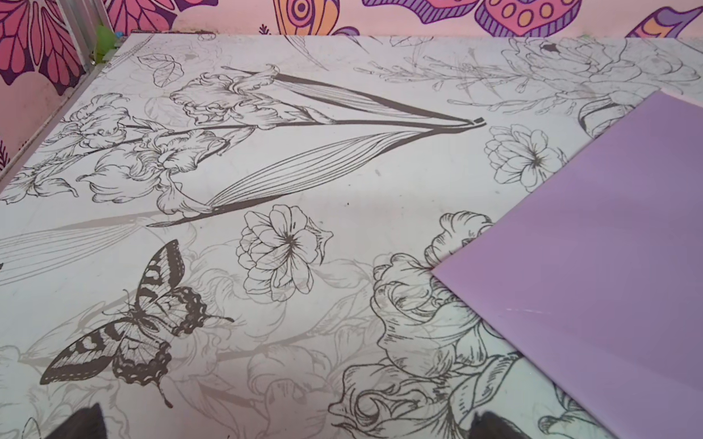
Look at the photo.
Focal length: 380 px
Operator: Which is closer to where the photo was taken from, the spot at [289, 190] or the spot at [436, 87]?
Robot: The spot at [289, 190]
Operator: Tell me the depth offset from the spot at [29, 438] to the spot at [462, 82]. Don't use digits.
Robot: Twenty centimetres
Operator: what is distance of the spot at [644, 185] to the camera
Don't use digits.
Robot: Twenty-seven centimetres
Operator: How far from the camera would you say the spot at [375, 389] is? Don't use digits.
Robot: Eighteen centimetres
Operator: the depth at the spot at [474, 41]? Don't use digits.
Robot: Thirty-eight centimetres
Operator: I need the actual distance from the spot at [375, 389] to the spot at [29, 438], not the on-screen one. Don't use digits.
Robot: Fifteen centimetres
